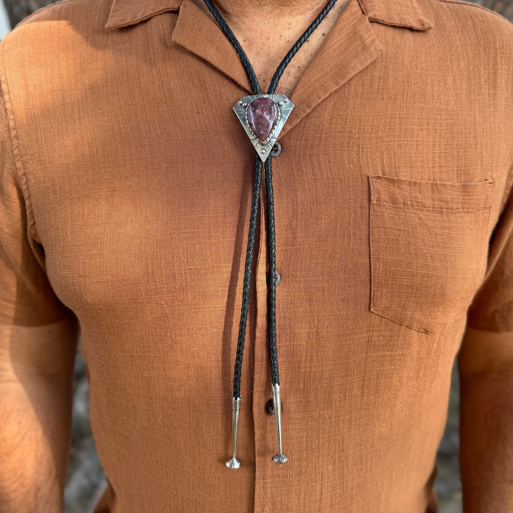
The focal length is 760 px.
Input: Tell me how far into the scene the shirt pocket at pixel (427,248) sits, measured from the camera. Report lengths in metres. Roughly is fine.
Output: 0.65 metres, roughly.
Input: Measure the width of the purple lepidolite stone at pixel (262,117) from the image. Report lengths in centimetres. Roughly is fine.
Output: Best guess: 3 centimetres.
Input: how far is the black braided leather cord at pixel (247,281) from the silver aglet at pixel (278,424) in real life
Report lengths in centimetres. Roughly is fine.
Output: Just about 13 centimetres.
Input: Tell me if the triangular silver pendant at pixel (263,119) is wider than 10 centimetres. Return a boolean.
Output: false
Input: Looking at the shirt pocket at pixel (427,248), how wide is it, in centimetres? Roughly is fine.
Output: Roughly 10 centimetres.
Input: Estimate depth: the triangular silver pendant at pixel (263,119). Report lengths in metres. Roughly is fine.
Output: It's about 0.63 metres away.
